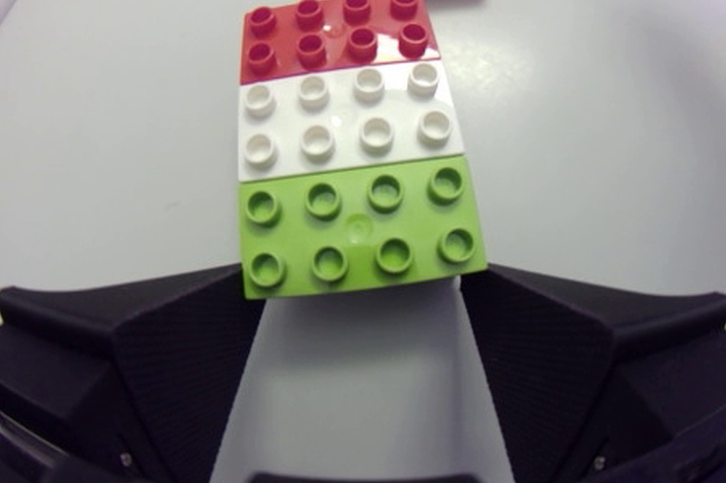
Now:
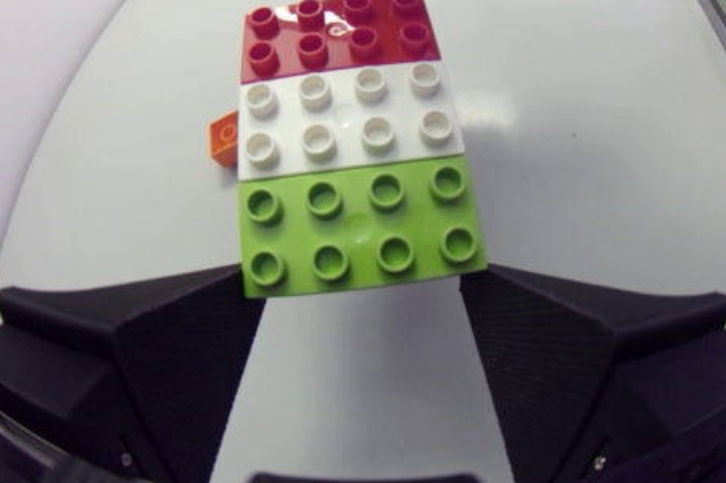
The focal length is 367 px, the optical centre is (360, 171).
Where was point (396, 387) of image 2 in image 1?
hidden
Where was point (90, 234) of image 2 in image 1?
[89, 73]
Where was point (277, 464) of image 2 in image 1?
[422, 467]
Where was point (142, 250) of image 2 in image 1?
[183, 97]
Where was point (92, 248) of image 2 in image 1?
[88, 94]
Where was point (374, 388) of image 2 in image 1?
hidden
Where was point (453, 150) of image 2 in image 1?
moved
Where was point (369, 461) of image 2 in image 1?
hidden
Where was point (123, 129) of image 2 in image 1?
out of view
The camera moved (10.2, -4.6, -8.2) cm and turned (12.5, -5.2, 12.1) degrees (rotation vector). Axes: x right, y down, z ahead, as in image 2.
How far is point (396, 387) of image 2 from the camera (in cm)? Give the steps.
Same point in image 1: hidden, so can't triangulate
Estimated depth ≈ 16.3 cm
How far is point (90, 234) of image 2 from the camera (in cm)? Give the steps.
Same point in image 1: (89, 73)
Lens distortion: too large to triangulate
Estimated depth ≈ 27.9 cm
